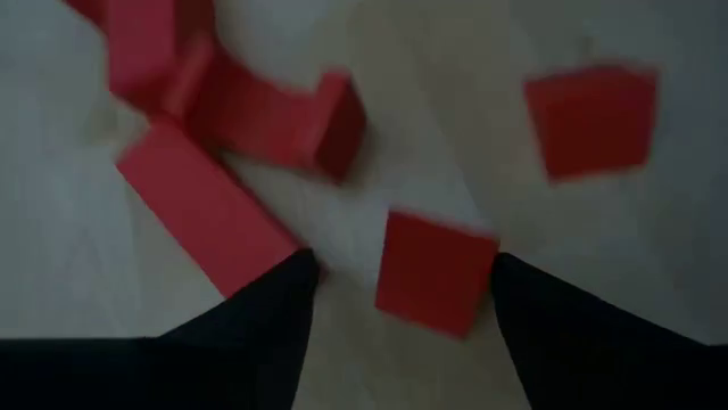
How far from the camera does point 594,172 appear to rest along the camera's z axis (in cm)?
12.3

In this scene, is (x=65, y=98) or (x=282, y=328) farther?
(x=65, y=98)

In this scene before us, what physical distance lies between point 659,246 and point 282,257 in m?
0.12

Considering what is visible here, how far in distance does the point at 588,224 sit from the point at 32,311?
0.22 metres

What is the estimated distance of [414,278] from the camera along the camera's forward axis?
103 mm

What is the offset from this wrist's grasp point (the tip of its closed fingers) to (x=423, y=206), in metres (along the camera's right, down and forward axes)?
(0.010, -0.018, 0.023)

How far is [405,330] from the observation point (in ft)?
0.40

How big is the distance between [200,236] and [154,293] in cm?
3.6

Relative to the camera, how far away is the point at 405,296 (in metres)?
0.10

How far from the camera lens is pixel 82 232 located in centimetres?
15.8

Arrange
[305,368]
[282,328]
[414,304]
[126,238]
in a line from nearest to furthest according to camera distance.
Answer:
1. [282,328]
2. [414,304]
3. [305,368]
4. [126,238]

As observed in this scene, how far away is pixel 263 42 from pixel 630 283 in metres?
0.17

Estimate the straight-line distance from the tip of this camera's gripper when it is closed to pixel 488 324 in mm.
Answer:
36

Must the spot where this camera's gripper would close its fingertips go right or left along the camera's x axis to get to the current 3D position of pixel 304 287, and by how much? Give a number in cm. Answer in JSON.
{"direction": "left", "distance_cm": 2.5}

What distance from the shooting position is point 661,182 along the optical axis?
4.67 inches

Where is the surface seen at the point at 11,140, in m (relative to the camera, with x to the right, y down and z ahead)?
(-0.172, -0.032, 0.177)

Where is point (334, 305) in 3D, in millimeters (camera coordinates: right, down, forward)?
(-11, 35, 129)

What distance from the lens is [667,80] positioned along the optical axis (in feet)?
0.41

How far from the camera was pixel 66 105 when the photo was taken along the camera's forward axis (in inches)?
6.94

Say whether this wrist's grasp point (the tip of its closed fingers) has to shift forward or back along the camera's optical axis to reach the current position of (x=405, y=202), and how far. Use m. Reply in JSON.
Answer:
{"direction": "forward", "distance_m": 0.024}

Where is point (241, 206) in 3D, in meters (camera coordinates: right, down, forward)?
(-0.044, 0.000, 0.131)

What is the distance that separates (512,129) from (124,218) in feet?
0.53

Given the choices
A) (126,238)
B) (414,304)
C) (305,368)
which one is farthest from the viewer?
(126,238)

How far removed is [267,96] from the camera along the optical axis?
13.6 cm

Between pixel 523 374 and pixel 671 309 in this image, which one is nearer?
pixel 523 374

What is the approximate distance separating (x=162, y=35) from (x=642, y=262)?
183mm

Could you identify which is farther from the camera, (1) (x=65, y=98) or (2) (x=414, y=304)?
(1) (x=65, y=98)
